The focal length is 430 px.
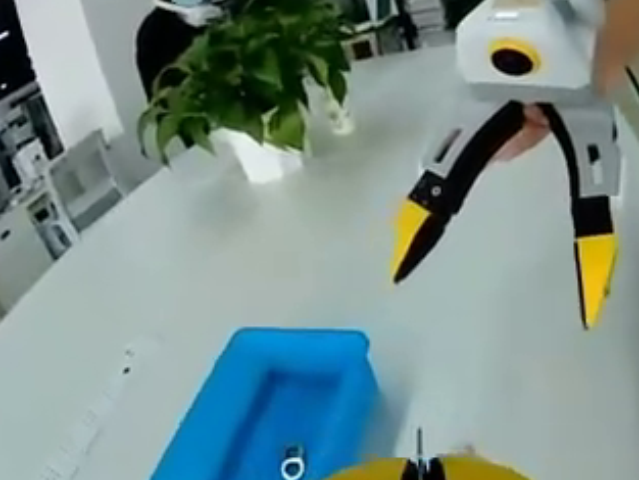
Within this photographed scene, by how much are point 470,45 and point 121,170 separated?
10.286 ft

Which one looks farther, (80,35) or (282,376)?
(80,35)

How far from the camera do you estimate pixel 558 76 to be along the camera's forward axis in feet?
0.609

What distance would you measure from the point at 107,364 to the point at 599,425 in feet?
1.701

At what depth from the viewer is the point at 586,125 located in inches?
7.78

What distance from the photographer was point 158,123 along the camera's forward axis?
26.32 inches

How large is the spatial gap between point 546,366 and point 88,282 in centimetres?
74.6

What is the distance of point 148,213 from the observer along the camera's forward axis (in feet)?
3.018

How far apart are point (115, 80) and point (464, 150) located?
10.260 feet

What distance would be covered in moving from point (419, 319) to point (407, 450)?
0.129 meters

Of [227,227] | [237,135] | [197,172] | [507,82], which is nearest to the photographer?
[507,82]

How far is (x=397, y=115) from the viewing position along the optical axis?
35.39 inches

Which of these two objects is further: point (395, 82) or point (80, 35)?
point (80, 35)

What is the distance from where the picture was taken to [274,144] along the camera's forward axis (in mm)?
692

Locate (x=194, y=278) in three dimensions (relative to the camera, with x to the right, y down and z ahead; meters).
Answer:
(-0.173, 0.050, 0.575)

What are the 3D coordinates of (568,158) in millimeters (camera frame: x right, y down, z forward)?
(136, -48, 207)

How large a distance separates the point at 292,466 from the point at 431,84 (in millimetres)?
1012

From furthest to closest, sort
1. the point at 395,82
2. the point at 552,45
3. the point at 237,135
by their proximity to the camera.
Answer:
the point at 395,82, the point at 237,135, the point at 552,45

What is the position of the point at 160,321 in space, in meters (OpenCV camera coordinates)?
(-0.205, 0.098, 0.513)

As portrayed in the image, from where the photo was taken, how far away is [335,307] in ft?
1.373

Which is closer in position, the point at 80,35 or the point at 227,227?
the point at 227,227

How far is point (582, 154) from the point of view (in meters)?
0.196

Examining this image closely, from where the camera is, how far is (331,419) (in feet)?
0.816
